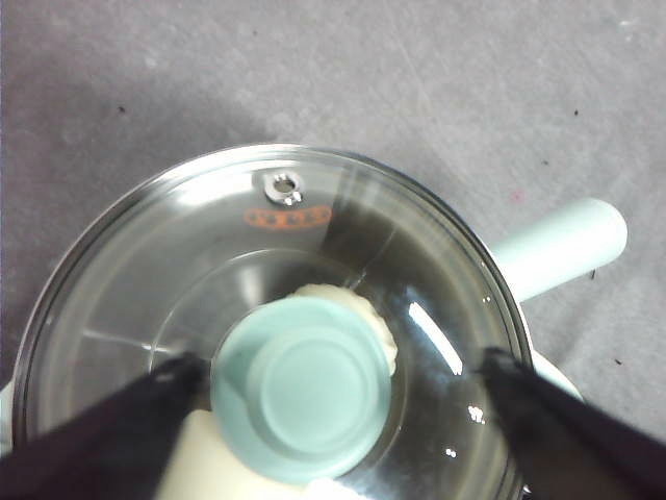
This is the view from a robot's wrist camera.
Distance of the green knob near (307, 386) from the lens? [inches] The green knob near (307, 386) sits about 4.2 inches away.
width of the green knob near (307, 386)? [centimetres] Maybe 4.7 centimetres.
